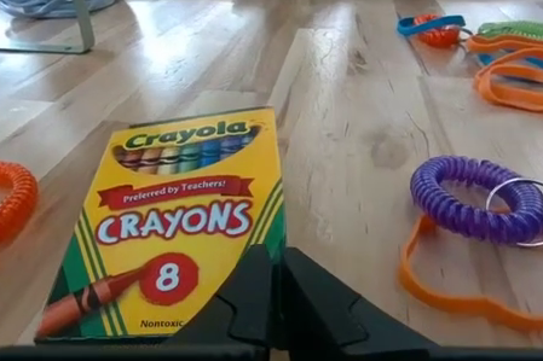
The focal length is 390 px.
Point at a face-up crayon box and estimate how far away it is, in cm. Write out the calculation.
Location: (183, 204)
Opposite edges: (72, 238), (284, 216)
Apparent size = √((284 - 72)² + (238 - 216)²) = 213 px
Real size ≈ 6.6 cm
Depth = focal length · real size / apparent size = 390 · 6.6 / 213 = 12.1 cm
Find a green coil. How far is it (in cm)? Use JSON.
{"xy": [535, 30], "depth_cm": 29.4}
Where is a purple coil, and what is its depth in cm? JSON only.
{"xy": [510, 228], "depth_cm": 11.4}
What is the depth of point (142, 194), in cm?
13.2
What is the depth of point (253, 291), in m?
0.078
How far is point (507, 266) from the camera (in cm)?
12.6
